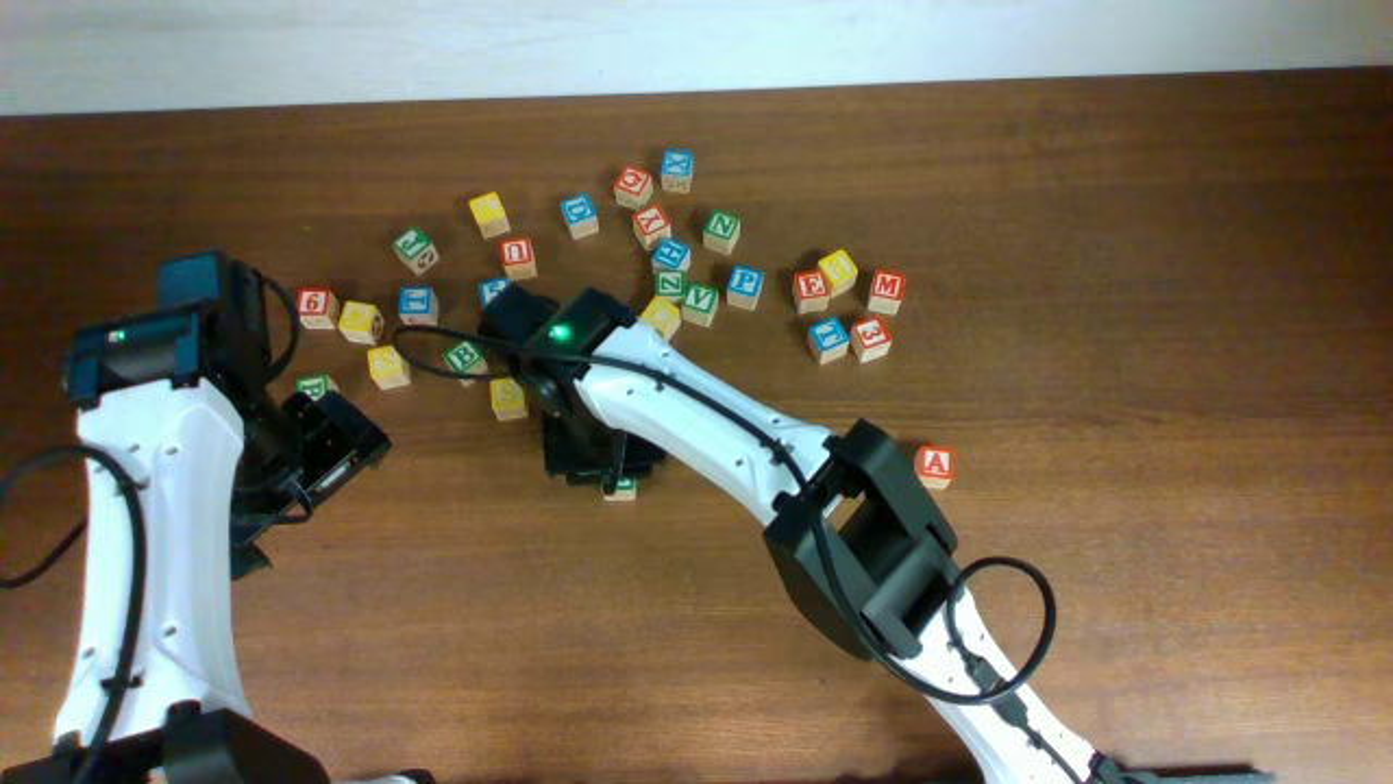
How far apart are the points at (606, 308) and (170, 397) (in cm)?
27.1
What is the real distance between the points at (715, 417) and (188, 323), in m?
0.291
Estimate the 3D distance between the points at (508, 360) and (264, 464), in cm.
19.7
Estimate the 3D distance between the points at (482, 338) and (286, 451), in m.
0.184
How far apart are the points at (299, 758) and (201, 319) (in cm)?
22.9
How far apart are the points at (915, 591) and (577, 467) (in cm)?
33.1
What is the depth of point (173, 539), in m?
0.454
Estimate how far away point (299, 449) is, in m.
0.652
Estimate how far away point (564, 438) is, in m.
0.830
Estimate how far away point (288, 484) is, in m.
0.656
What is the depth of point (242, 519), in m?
0.663
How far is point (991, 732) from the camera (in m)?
0.630
